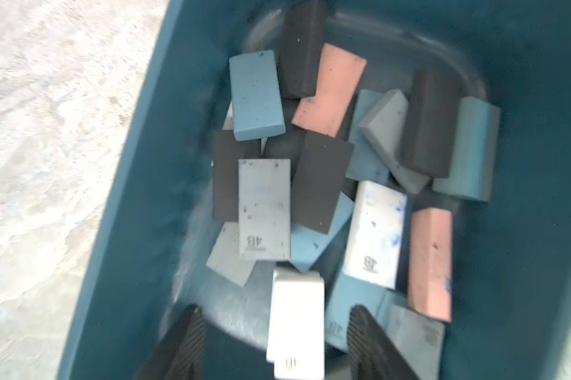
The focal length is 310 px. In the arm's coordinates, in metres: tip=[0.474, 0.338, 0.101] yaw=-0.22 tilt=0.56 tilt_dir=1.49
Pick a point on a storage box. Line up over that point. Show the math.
Storage box: pixel (568, 113)
Going straight down, the gripper lands at: (290, 265)
Offset right in the picture ≈ 0.106 m
Offset up in the picture ≈ 0.066 m
Picture right, in the arm's axes = (cos(yaw), sin(yaw)) = (cos(-0.22), sin(-0.22)) = (0.976, -0.218)
Picture up, in the arm's axes = (-sin(yaw), cos(yaw)) = (0.218, 0.976)
Move = offset right * picture right + offset up * picture up = 0.106 * (0.976, -0.218) + 0.066 * (0.218, 0.976) = (0.118, 0.041) m
Goal = tip + move = (0.474, 0.338) + (0.118, 0.041) = (0.592, 0.379) m
Length of the move = sqrt(0.118^2 + 0.041^2) = 0.125 m
Lined up to begin with (within 0.02 m)? 0.125 >= 0.02, so no
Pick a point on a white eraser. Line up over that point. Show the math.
White eraser: pixel (298, 328)
Going straight down, the gripper lands at: (290, 265)
Offset right in the picture ≈ 0.004 m
Offset up in the picture ≈ -0.026 m
Picture right, in the arm's axes = (cos(yaw), sin(yaw)) = (cos(-0.22), sin(-0.22)) = (0.976, -0.218)
Picture up, in the arm's axes = (-sin(yaw), cos(yaw)) = (0.218, 0.976)
Move = offset right * picture right + offset up * picture up = 0.004 * (0.976, -0.218) + (-0.026) * (0.218, 0.976) = (-0.002, -0.026) m
Goal = tip + move = (0.474, 0.338) + (-0.002, -0.026) = (0.472, 0.312) m
Length of the move = sqrt((-0.002)^2 + (-0.026)^2) = 0.026 m
Lined up to begin with (within 0.02 m)? 0.026 >= 0.02, so no
